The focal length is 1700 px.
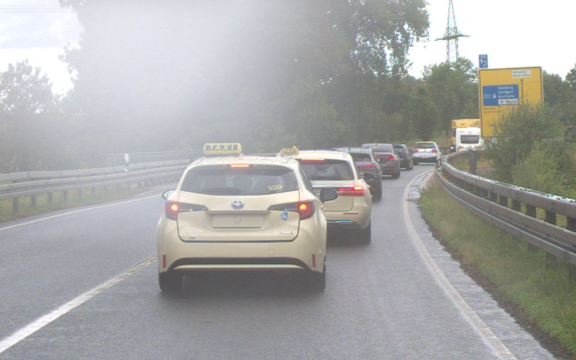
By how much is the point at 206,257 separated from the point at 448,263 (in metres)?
6.23

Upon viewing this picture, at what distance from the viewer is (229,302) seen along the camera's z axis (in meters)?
17.2

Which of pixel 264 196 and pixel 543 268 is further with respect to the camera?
pixel 543 268

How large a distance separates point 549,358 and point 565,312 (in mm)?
1916

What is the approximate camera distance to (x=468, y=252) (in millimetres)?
24052

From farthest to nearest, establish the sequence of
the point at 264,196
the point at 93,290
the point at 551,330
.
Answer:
the point at 93,290 > the point at 264,196 > the point at 551,330

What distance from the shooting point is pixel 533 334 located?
1401 centimetres

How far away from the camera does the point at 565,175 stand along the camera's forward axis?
4665 centimetres

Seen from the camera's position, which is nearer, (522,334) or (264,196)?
(522,334)

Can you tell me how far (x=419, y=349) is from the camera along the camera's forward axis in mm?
13012

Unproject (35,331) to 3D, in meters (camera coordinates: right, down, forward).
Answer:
(-2.06, 1.23, 13.94)

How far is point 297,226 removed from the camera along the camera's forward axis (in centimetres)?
1703

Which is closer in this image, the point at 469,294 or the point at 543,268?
the point at 469,294

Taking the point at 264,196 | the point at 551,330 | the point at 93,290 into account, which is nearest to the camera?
the point at 551,330

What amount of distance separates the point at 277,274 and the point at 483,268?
460 cm

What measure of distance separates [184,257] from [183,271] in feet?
0.87

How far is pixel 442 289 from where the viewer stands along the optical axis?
18405mm

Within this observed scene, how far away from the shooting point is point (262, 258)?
16941mm

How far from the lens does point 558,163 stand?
46.9 metres

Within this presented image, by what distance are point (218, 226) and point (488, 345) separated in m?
4.42

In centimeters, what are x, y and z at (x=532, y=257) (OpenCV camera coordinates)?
(299, 94, 2075)

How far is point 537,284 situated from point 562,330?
402 cm

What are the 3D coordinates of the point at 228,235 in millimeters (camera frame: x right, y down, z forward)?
(-590, 547, 16983)
